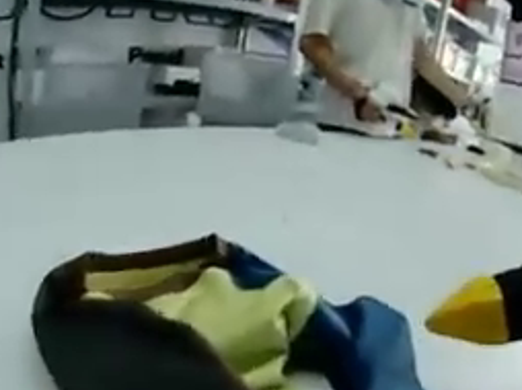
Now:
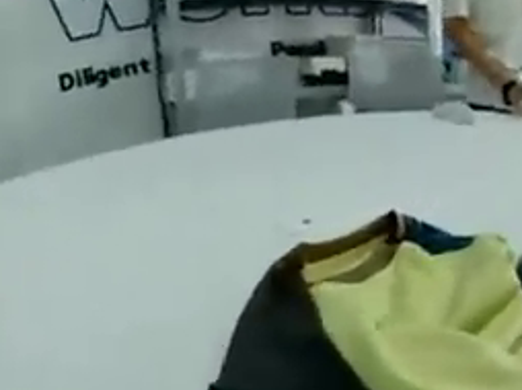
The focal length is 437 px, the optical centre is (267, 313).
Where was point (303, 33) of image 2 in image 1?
[164, 41]
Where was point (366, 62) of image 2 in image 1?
[222, 75]
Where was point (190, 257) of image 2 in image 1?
out of view
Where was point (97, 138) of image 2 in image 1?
out of view
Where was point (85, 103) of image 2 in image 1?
out of view
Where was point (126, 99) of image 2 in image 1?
out of view
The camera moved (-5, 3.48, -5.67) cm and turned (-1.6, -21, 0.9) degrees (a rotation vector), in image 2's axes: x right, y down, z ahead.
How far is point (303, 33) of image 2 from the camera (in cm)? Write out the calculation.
In image 1: (164, 41)
Lens distortion: too large to triangulate
Depth by eye ≈ 241.5 cm
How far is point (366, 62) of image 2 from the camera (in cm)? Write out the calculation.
In image 1: (222, 75)
Lens distortion: too large to triangulate
Depth by eye ≈ 195.6 cm
